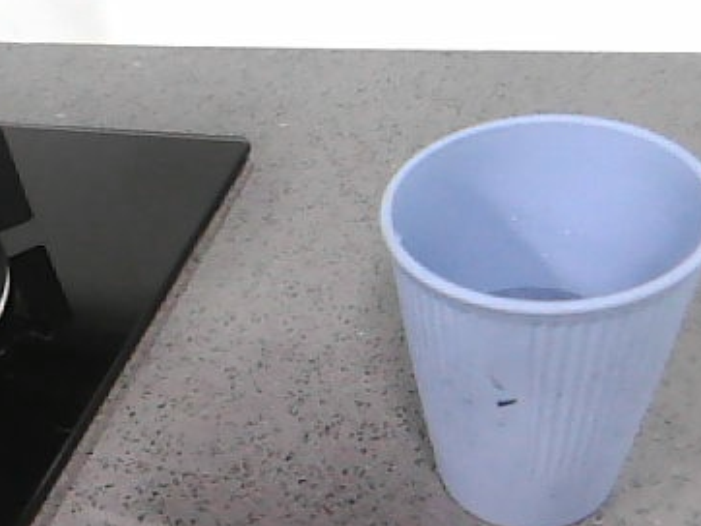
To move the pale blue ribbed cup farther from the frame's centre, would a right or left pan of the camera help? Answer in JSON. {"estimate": "left"}
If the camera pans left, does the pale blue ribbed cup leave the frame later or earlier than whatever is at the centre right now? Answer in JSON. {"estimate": "earlier"}
